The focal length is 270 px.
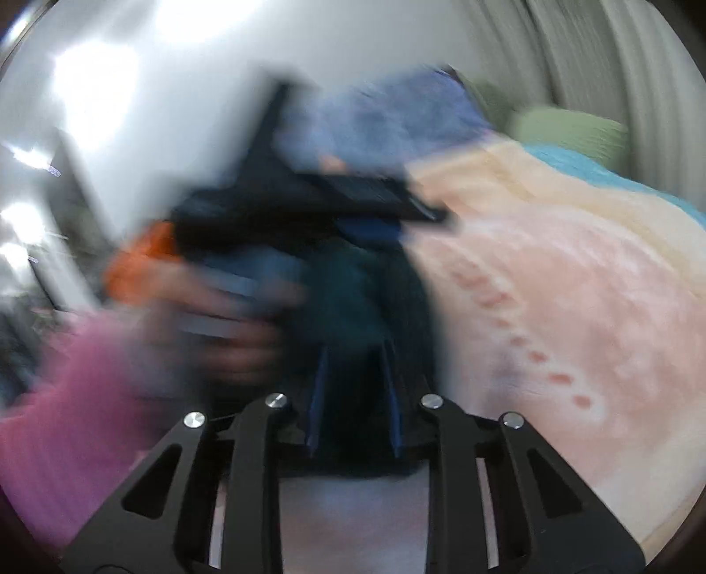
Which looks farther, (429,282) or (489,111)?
(489,111)

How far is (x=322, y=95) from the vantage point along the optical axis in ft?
3.541

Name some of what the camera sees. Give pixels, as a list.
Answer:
- pink sleeve (80, 398)

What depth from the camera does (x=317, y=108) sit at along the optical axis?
1.027 m

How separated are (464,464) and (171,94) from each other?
181.8cm

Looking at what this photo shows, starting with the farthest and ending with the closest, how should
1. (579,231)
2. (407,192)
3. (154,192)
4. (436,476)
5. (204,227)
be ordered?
1. (154,192)
2. (579,231)
3. (407,192)
4. (204,227)
5. (436,476)

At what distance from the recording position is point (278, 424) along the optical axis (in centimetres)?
6.9

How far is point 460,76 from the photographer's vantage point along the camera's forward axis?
0.871 m

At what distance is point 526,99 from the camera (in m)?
0.843

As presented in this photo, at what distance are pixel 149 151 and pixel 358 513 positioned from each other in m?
1.876

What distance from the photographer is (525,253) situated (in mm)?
240

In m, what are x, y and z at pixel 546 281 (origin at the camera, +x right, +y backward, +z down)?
(0.172, -0.196, 0.000)

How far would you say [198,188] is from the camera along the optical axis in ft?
0.352

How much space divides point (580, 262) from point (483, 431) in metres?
0.230

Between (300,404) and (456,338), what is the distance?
16.8cm

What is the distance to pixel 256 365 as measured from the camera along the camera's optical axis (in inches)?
5.51

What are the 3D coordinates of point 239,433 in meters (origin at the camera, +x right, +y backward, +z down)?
(-0.031, -0.061, 0.041)

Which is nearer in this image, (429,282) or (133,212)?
(429,282)
